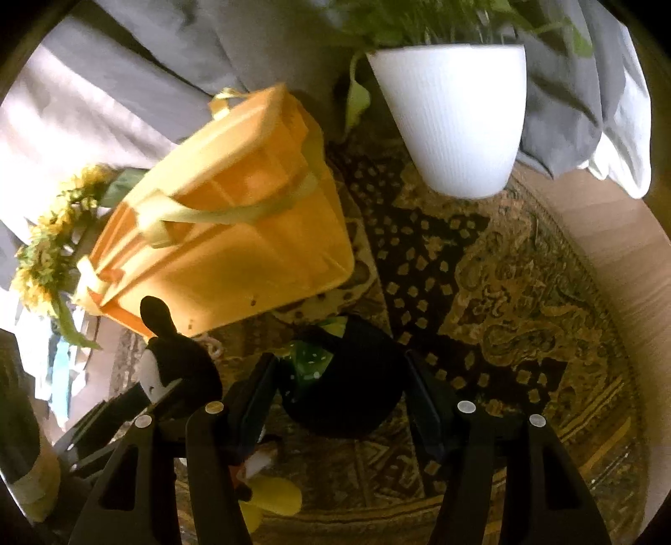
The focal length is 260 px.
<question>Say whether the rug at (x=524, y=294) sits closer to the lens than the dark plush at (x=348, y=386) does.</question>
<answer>no</answer>
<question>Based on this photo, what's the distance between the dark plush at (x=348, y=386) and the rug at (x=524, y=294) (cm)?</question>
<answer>15.6 centimetres</answer>
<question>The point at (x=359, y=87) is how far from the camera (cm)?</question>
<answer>15.8 centimetres</answer>
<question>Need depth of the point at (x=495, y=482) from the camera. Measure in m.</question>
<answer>0.107 metres</answer>
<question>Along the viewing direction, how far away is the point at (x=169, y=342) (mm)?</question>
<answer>127 millimetres</answer>
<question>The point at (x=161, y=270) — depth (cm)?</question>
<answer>17.7 centimetres</answer>
